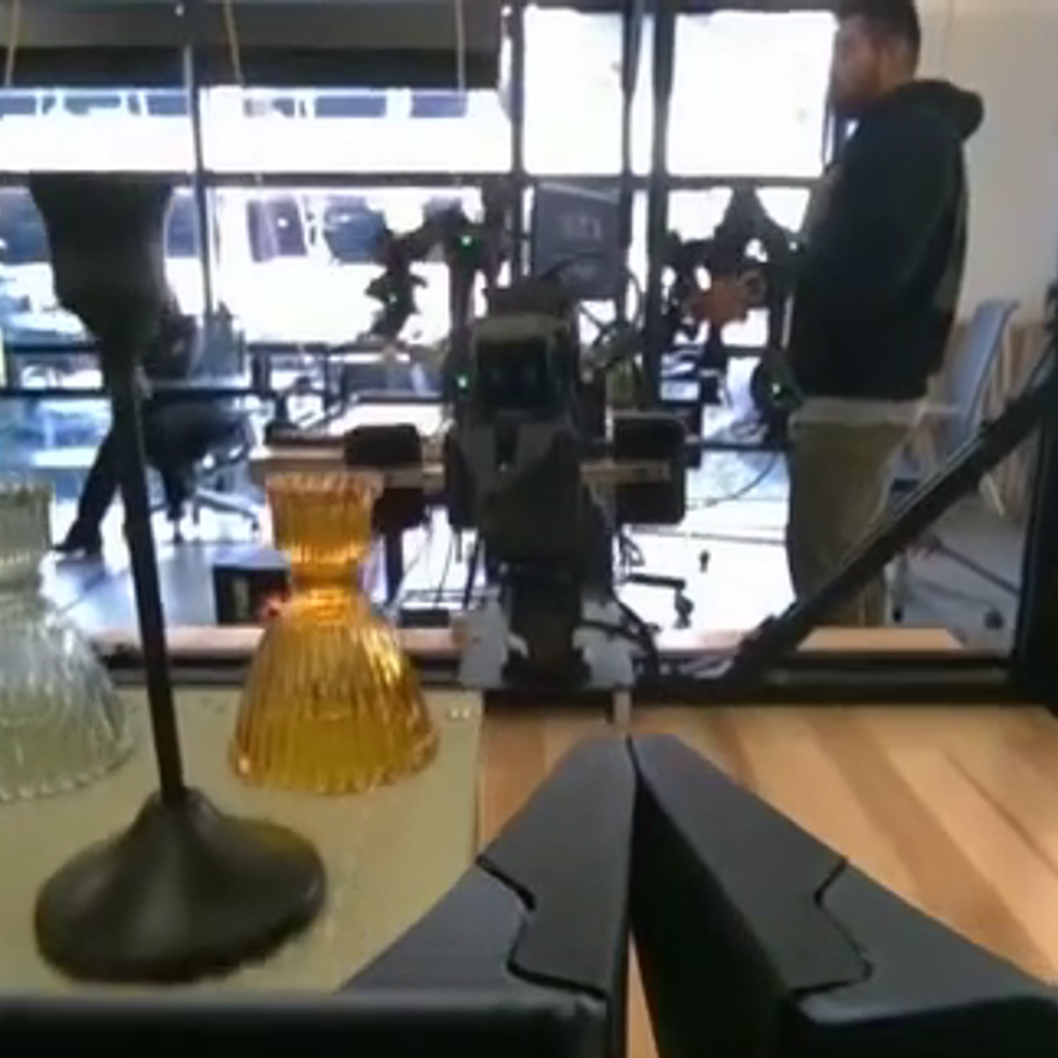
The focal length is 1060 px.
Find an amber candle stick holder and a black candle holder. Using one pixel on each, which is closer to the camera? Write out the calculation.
Amber candle stick holder: pixel (335, 725), depth ≈ 33.6 cm
Black candle holder: pixel (181, 899), depth ≈ 24.5 cm
Comparison: 24.5 < 33.6
Closer to the camera: black candle holder
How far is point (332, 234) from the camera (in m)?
4.138
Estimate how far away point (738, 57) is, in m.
3.698
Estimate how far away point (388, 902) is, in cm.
27.9
